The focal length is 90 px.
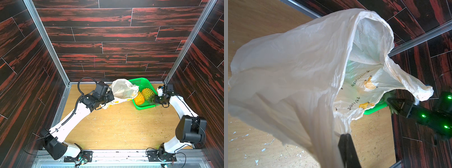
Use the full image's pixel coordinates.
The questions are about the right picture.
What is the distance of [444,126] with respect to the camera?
0.262 m

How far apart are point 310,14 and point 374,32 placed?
0.391 metres

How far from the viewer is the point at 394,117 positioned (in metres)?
0.669

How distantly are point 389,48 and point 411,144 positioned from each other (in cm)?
67.2

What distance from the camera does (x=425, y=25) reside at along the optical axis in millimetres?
493

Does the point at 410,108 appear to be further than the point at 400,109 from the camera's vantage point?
No

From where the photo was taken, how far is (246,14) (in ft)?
0.993

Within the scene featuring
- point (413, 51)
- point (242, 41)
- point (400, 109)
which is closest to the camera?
point (242, 41)

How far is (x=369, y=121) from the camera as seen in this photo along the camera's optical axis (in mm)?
525

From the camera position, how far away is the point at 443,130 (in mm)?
262

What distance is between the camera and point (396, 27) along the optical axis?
50.8cm

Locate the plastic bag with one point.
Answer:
(293, 65)

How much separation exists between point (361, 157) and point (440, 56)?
0.661 metres

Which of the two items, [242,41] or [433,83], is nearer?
[242,41]

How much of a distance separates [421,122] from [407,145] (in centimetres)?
40.2

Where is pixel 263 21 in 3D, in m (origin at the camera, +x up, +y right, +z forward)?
(0.192, -0.251, 0.324)

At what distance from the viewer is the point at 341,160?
0.208 feet

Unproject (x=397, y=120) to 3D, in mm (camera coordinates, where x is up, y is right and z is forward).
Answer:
(-238, 409, 646)
